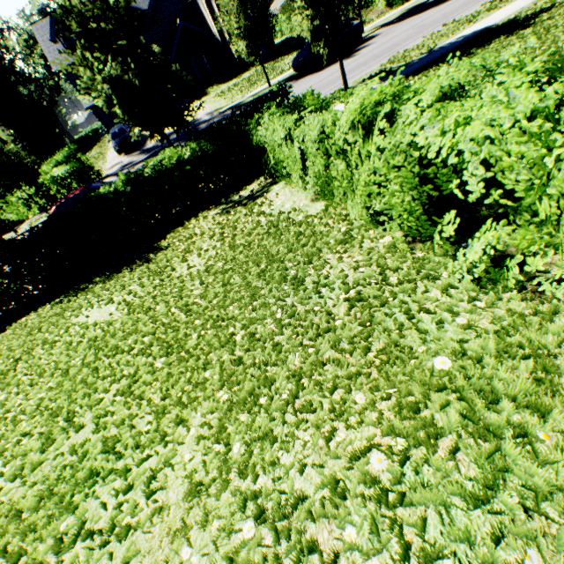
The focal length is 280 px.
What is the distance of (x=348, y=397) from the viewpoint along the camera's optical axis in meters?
2.14

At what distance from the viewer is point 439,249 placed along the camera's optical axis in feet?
9.90

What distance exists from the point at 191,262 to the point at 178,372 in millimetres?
3087

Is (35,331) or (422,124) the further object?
(35,331)

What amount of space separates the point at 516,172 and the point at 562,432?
1.54 meters

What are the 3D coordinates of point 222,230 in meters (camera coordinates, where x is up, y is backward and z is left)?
(1.17, -6.42, 1.35)

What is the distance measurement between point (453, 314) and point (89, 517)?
3319 mm

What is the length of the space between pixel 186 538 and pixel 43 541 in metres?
1.28

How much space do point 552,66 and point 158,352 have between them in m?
4.82

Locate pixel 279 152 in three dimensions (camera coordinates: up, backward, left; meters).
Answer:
(2.61, -5.71, 0.04)

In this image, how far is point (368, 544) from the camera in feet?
4.51

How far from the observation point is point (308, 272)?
3.71 m

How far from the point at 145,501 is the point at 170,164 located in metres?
8.33

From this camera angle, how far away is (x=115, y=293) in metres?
6.14

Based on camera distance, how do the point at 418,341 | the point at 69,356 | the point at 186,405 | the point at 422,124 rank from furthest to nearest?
the point at 69,356 > the point at 186,405 > the point at 422,124 > the point at 418,341

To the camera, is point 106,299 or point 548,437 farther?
point 106,299

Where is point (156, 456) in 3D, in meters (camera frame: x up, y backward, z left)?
(-1.55, -2.51, 1.12)

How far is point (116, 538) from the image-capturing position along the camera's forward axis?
1.89 m

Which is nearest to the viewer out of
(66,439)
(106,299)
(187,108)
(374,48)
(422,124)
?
(422,124)

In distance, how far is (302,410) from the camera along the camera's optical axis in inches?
87.4

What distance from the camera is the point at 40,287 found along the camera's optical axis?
378 inches

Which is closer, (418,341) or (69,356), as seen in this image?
(418,341)

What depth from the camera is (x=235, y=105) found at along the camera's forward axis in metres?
20.9
